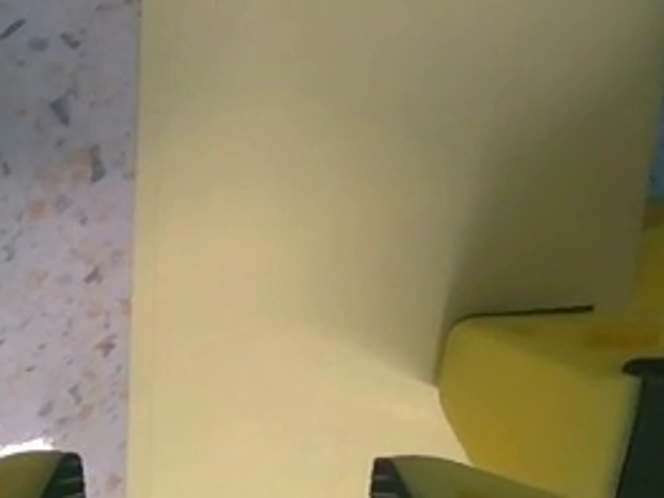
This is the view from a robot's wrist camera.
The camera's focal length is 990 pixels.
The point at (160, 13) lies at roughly 11.9cm from the camera.
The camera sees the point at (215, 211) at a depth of 13.4cm.
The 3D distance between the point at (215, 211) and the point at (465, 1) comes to 5.1cm.
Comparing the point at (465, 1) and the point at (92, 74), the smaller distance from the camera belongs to the point at (92, 74).
